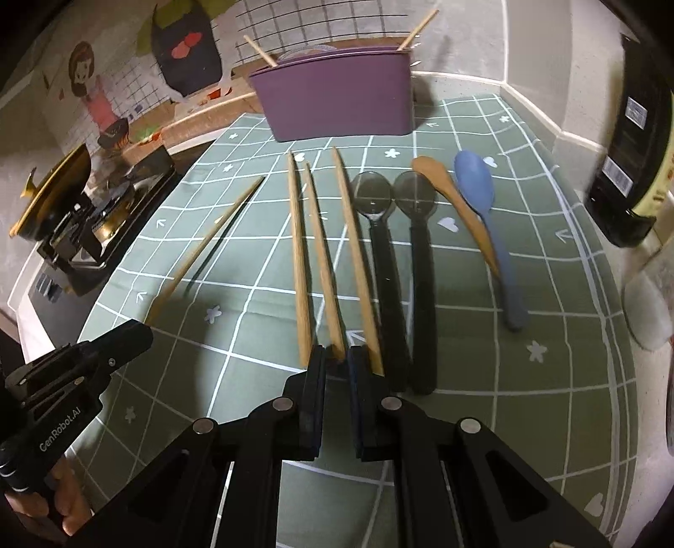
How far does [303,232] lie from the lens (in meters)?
0.189

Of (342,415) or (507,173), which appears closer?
(342,415)

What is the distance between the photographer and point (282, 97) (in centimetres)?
24.0

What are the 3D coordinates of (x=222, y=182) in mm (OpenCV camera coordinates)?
(-134, -122, 266)

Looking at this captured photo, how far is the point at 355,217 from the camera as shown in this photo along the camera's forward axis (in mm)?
184

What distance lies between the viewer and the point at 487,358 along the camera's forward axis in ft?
0.371

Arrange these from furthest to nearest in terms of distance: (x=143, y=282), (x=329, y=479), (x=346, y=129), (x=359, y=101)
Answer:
(x=346, y=129) > (x=359, y=101) > (x=143, y=282) > (x=329, y=479)

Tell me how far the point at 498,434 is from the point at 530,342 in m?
0.053

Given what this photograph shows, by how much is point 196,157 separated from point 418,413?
0.444 metres

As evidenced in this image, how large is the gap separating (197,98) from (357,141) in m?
0.391

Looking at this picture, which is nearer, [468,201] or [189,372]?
[189,372]

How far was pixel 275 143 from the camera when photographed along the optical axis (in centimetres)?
30.4

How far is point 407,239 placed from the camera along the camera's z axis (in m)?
0.167

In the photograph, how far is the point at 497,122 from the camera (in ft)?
0.747

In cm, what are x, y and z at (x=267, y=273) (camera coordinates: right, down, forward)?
(-4.6, -0.9, 17.2)

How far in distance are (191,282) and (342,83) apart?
248 millimetres

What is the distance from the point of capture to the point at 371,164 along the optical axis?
0.225 m

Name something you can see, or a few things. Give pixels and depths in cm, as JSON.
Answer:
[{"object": "purple holder", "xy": [337, 106], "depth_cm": 24.1}]
